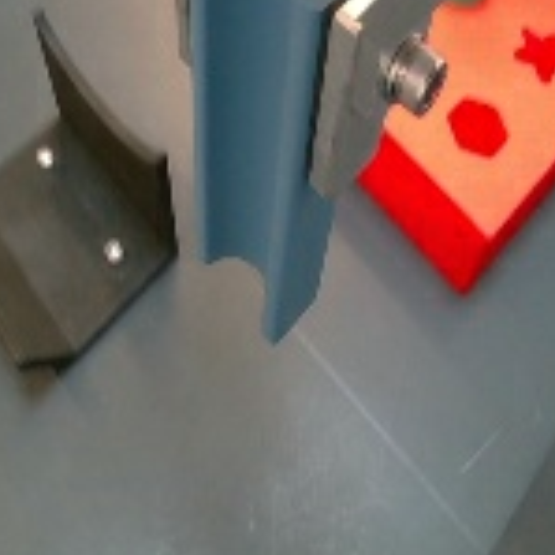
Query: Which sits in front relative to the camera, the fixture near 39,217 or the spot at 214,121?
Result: That's the spot at 214,121.
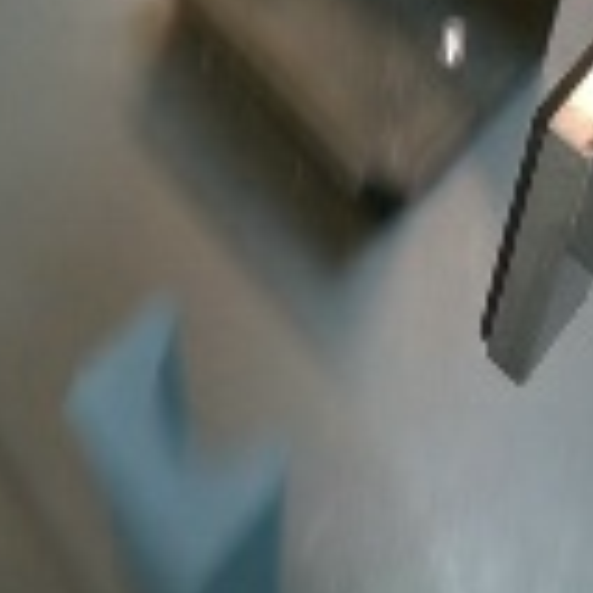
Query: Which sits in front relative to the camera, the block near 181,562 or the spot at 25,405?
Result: That's the block near 181,562.
